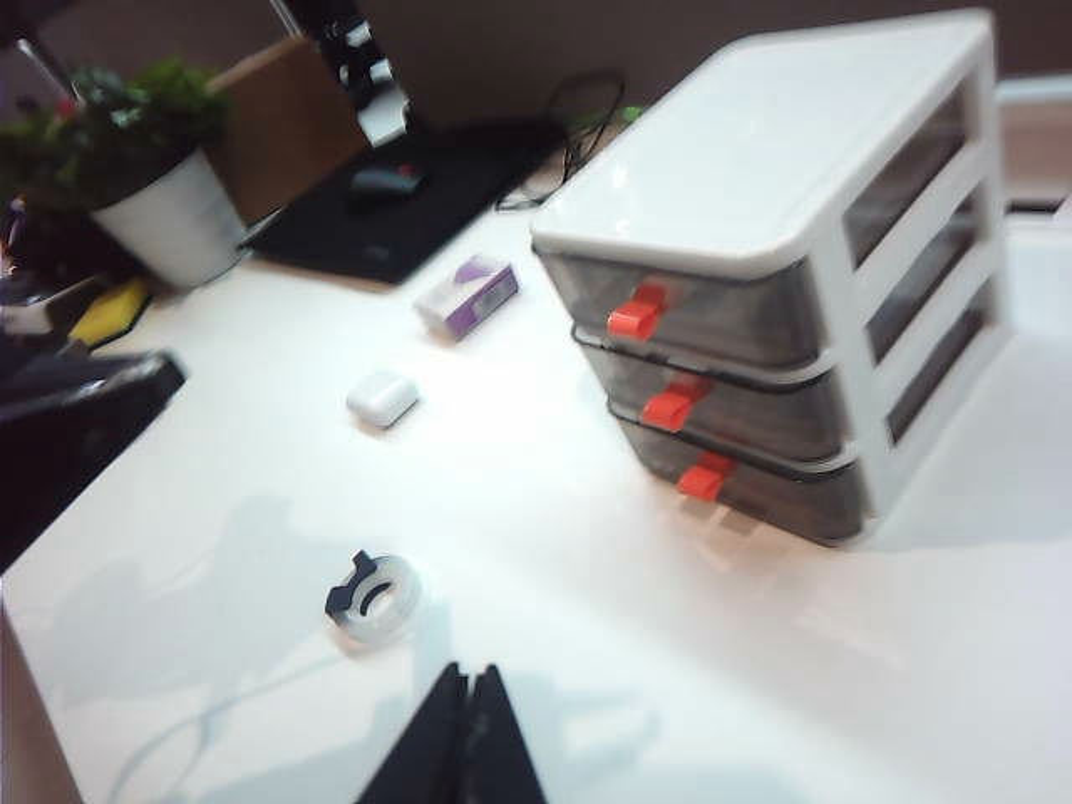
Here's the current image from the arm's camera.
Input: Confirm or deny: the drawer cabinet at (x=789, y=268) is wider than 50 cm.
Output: Nope
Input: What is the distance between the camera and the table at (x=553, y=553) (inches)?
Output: 15.8
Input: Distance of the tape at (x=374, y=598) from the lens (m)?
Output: 0.426
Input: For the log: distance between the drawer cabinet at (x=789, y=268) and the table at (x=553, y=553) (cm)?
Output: 21.0
